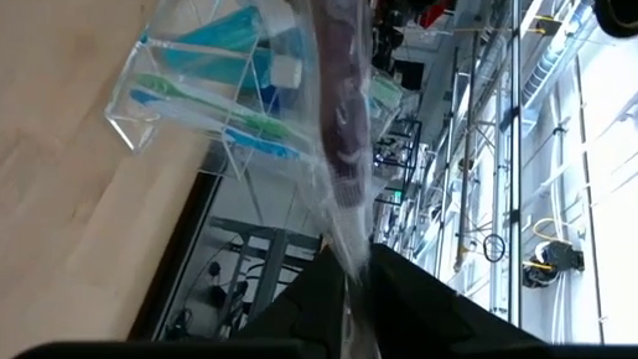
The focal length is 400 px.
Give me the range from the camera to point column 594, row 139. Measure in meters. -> 3.647 m
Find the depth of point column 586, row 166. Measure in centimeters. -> 371.0 cm
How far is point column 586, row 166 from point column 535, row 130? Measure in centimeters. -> 89.0 cm
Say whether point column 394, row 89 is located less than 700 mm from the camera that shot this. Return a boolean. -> true
